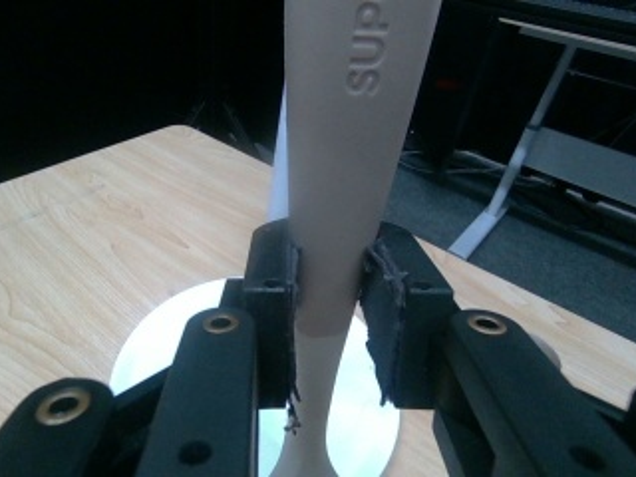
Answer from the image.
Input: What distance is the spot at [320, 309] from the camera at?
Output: Maybe 9.7 centimeters.
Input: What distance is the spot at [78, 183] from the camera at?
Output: Maybe 49.3 centimeters.
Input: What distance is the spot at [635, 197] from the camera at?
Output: Maybe 146.0 centimeters.
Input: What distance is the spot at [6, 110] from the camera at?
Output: Maybe 107.0 centimeters.
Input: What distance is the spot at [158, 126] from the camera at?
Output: Maybe 146.9 centimeters.
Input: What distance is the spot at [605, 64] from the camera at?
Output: Maybe 153.1 centimeters.
